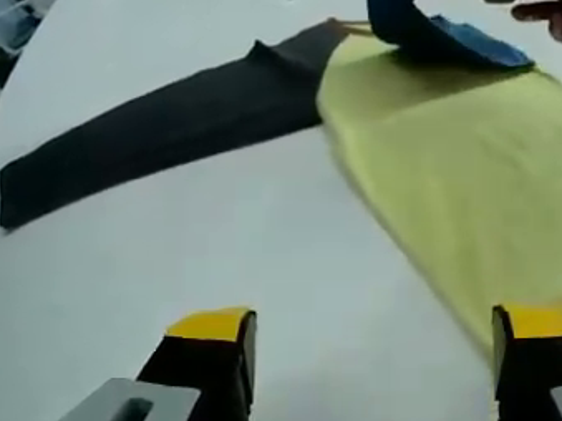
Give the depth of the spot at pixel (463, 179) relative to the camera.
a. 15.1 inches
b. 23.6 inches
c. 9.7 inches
c
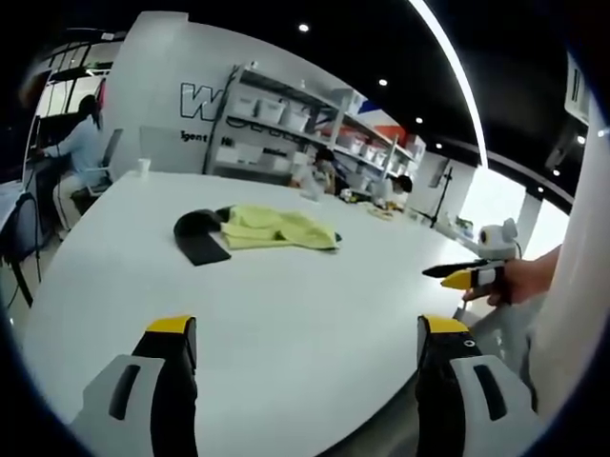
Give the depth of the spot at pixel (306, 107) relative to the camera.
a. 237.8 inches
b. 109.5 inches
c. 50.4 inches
b
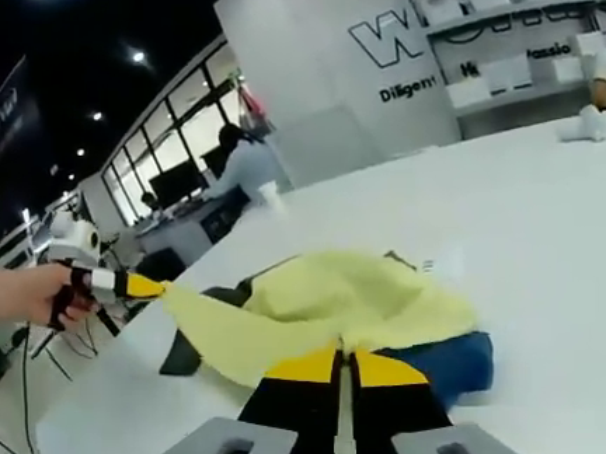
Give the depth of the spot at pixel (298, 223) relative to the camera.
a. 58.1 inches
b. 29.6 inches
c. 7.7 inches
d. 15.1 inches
b
